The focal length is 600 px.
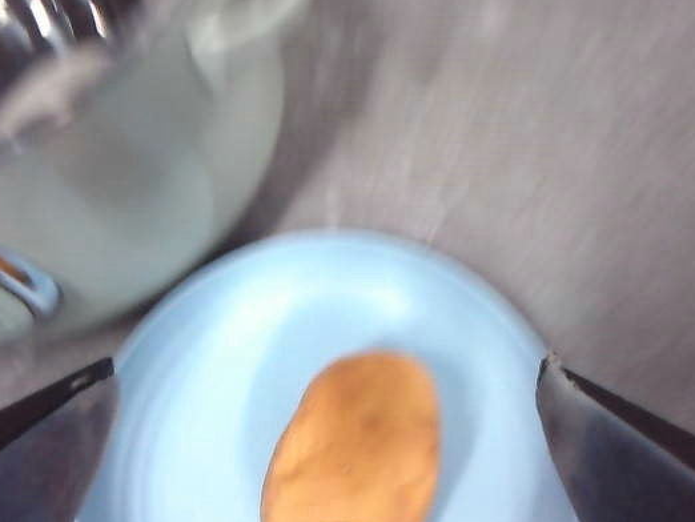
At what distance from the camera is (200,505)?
255mm

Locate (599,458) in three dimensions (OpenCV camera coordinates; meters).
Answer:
(0.036, 0.029, 0.089)

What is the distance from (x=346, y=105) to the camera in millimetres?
339

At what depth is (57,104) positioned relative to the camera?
0.593 feet

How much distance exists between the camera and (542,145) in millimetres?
316

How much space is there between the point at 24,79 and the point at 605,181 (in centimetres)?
31.8

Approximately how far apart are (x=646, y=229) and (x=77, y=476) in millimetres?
279

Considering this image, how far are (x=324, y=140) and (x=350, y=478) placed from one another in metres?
0.191

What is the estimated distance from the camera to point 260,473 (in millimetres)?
259

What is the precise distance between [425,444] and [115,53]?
0.538ft

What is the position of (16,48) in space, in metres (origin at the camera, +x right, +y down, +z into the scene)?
(-0.184, -0.118, 0.330)

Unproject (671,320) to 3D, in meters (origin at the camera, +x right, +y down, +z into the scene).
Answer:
(0.144, 0.026, 0.273)

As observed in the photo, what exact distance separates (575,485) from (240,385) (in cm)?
20.3

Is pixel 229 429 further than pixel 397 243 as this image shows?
No

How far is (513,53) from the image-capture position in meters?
0.341

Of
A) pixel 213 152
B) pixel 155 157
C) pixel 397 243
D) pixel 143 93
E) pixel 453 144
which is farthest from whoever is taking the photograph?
pixel 453 144

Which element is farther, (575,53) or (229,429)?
(575,53)

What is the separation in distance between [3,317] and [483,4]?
303 mm

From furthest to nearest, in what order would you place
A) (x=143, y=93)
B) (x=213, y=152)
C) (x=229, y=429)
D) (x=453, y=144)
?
(x=453, y=144)
(x=229, y=429)
(x=213, y=152)
(x=143, y=93)

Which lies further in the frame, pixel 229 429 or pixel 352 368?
pixel 229 429

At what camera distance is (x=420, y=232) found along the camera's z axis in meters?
0.303

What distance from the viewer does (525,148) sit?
316 mm

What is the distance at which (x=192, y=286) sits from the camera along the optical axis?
0.895 ft
